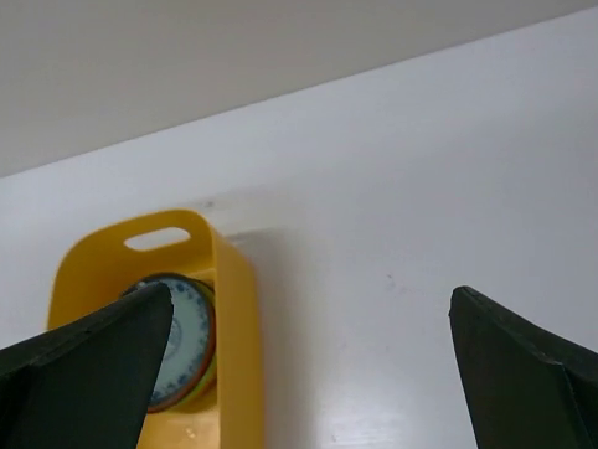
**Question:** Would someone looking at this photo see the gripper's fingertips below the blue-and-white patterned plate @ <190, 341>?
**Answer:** No.

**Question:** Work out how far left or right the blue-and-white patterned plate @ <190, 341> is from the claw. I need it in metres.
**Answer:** Something like 0.143 m left.

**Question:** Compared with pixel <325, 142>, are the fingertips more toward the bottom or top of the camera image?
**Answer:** The fingertips are nearer the bottom of the camera image than pixel <325, 142>.

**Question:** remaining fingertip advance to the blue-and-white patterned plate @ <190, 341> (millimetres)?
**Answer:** Around 166 mm to go.

